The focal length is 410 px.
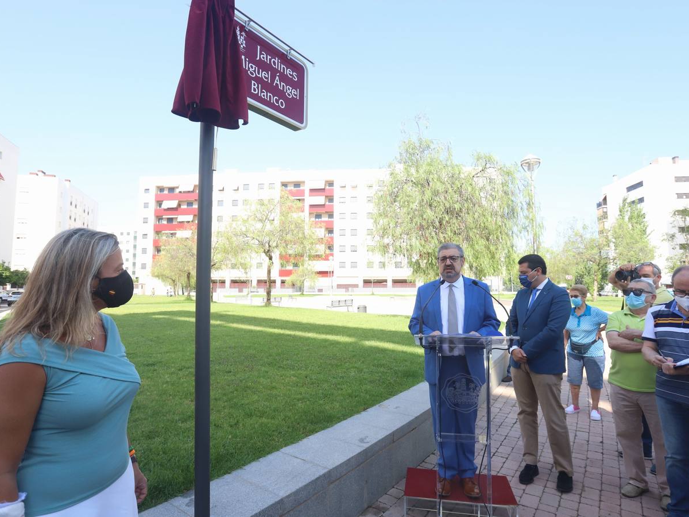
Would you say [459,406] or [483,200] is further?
[483,200]

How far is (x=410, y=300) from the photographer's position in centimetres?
4479

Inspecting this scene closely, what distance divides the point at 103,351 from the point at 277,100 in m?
1.63

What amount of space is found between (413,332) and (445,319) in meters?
0.37

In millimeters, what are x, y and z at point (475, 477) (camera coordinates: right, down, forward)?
(1071, 1788, 3366)

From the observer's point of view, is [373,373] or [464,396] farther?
[373,373]

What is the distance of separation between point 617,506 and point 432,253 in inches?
590

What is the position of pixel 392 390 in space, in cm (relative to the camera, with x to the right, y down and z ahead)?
(67, 185, 577)

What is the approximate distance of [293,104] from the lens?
2.58 m

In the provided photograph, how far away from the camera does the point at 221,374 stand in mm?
6817

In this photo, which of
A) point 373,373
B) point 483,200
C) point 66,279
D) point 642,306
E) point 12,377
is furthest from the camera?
point 483,200

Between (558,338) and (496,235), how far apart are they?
15.7 metres

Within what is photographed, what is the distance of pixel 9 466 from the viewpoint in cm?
130

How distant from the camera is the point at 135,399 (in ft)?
17.8

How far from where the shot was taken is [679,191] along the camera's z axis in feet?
205

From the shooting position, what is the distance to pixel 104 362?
1571 mm

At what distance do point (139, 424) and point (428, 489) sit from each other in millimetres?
3014

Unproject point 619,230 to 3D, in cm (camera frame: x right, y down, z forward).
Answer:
(3075, -312, 4583)

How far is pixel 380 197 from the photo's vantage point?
19581 mm

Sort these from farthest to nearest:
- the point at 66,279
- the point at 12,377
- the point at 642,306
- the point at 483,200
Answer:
the point at 483,200
the point at 642,306
the point at 66,279
the point at 12,377

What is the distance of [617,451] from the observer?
15.0 ft

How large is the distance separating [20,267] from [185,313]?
2840 inches

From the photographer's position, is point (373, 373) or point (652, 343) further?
point (373, 373)
